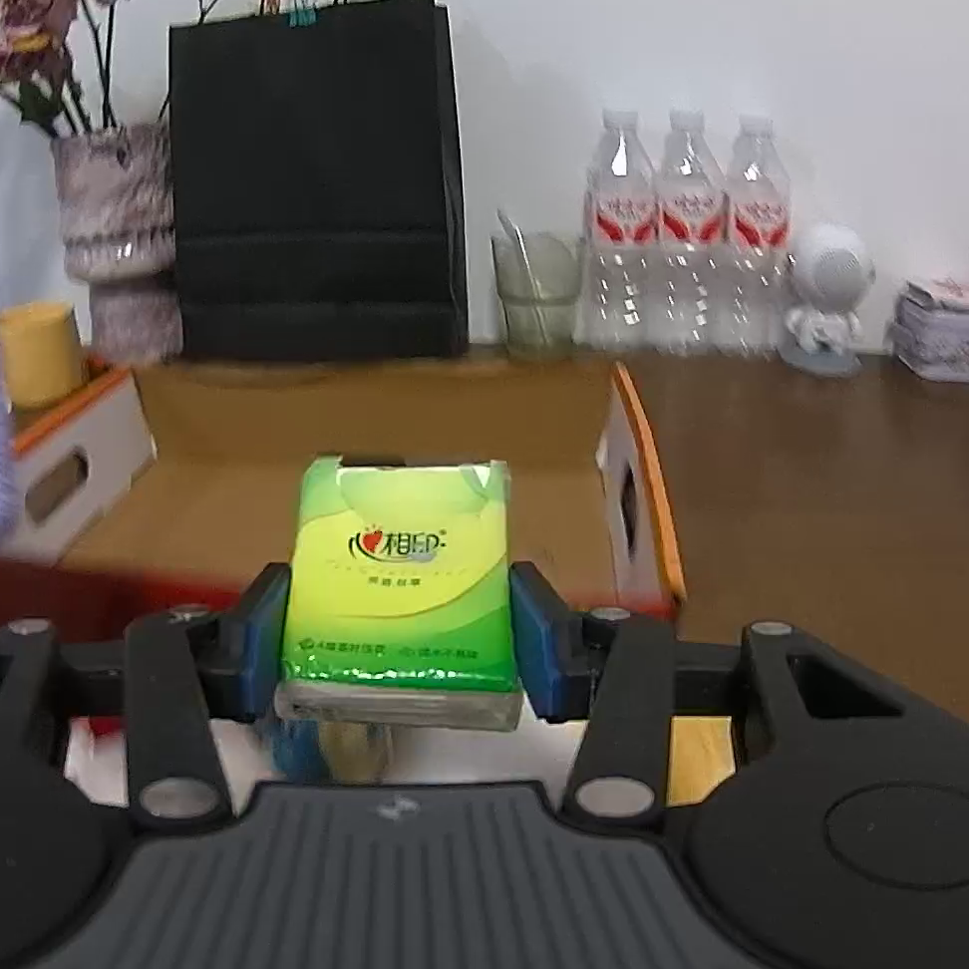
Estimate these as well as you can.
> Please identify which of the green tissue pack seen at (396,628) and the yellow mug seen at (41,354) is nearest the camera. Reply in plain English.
The green tissue pack is closer to the camera.
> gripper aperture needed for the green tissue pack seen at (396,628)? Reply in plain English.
Around 3.7 cm across.
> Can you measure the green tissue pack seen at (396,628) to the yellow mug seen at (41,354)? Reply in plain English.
approx 60.9 cm
